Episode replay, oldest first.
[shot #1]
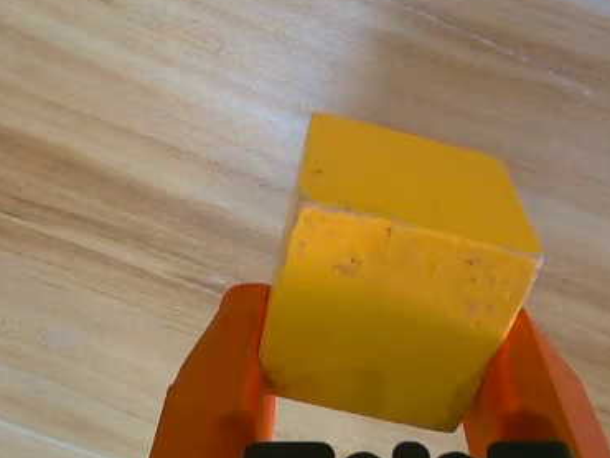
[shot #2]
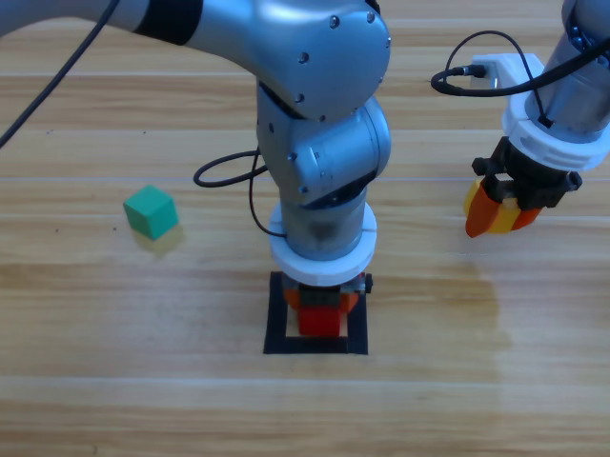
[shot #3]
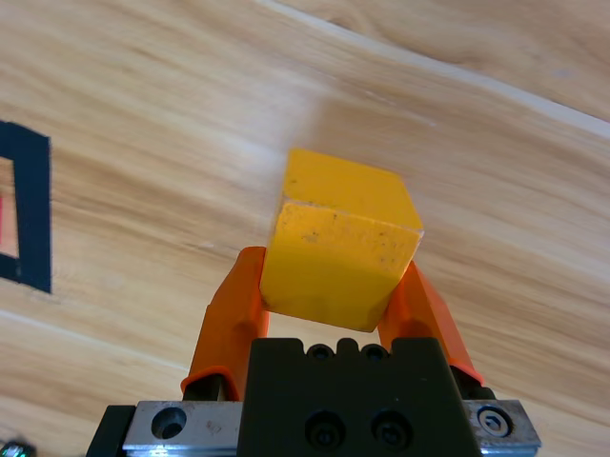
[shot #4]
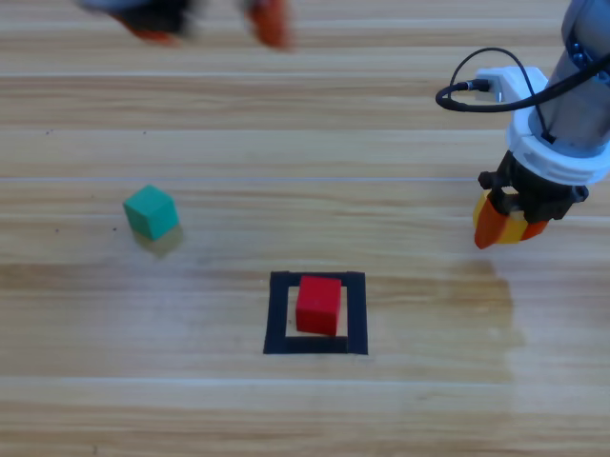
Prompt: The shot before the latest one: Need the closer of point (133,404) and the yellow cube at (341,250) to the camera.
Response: yellow cube at (341,250)

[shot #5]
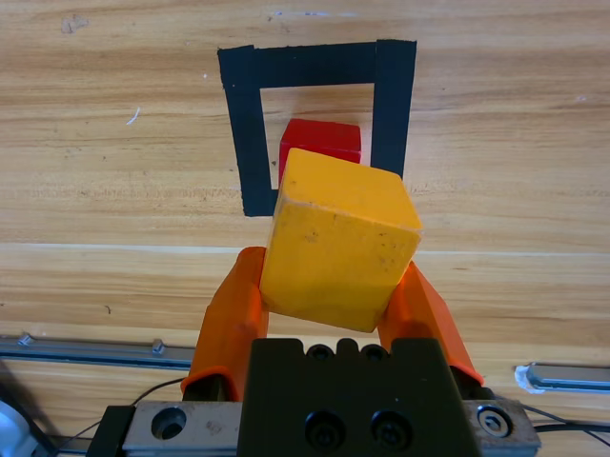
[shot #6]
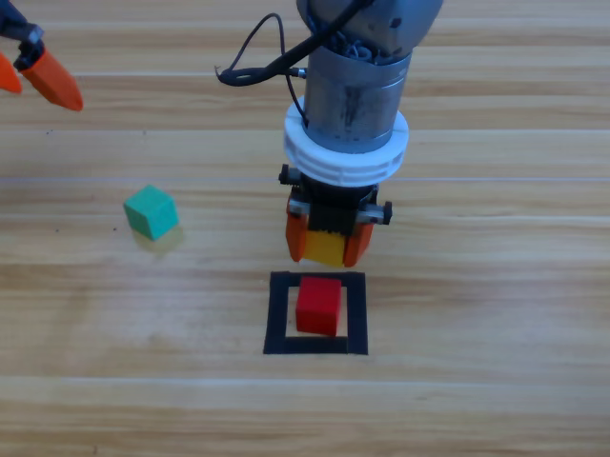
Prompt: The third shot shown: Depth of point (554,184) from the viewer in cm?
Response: 17

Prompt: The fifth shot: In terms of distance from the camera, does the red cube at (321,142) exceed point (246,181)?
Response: No

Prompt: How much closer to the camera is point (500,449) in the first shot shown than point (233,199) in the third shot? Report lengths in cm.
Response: 10

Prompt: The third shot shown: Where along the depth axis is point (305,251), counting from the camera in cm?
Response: 11

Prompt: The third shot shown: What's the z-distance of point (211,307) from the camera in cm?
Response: 11

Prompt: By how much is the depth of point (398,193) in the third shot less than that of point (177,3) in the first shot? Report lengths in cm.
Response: 6

